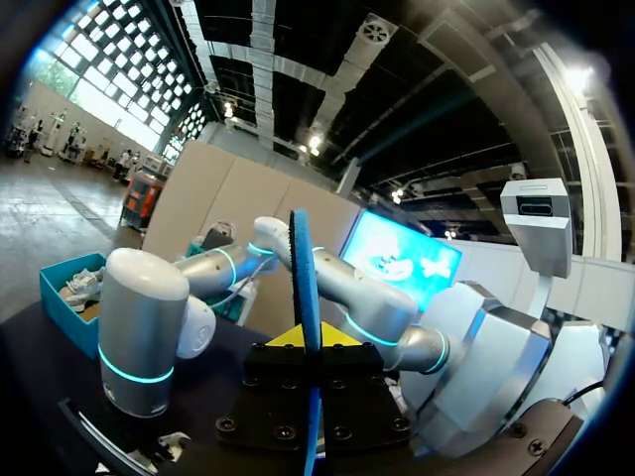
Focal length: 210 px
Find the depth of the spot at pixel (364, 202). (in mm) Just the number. 7916
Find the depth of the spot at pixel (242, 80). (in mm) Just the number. 4979
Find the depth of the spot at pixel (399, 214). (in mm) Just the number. 7775
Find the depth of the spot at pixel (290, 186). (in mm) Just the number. 2218
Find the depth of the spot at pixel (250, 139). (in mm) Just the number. 7533
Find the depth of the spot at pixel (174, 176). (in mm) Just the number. 2128
